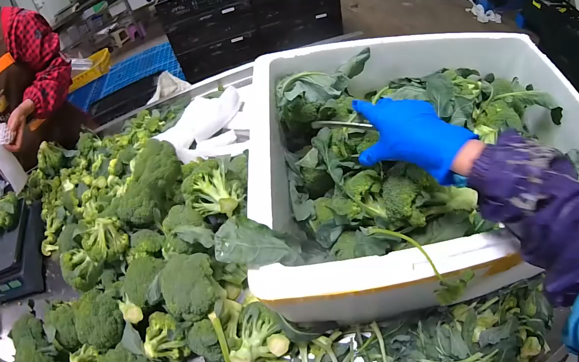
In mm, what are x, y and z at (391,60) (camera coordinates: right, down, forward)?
(194, -230, 541)

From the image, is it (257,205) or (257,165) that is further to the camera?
(257,165)

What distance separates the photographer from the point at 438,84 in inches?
15.16

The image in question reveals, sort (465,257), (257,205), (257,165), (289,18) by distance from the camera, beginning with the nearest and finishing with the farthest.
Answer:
(465,257), (257,205), (257,165), (289,18)

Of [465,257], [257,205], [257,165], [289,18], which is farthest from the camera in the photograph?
[289,18]

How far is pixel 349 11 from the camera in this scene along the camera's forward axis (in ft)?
8.623

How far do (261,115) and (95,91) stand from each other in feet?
8.619

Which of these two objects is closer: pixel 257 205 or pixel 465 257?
pixel 465 257

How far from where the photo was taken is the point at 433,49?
20.49 inches

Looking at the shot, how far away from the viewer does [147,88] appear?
5.466ft

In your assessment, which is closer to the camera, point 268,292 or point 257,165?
point 268,292

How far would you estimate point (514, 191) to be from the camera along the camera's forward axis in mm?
223

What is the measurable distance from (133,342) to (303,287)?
386 millimetres

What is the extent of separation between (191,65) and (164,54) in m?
0.714

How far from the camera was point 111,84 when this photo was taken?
225.2cm

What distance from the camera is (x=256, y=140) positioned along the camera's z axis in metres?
0.426

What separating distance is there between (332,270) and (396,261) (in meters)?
0.065

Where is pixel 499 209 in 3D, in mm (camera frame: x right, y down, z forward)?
(194, 28, 240)

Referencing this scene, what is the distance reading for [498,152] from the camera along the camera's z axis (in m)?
0.238

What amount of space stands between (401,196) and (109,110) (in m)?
1.872

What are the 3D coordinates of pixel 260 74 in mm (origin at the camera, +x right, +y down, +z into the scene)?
(-51, -182, 510)

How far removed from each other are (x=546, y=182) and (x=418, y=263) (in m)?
0.150

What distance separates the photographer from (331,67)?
0.531 m
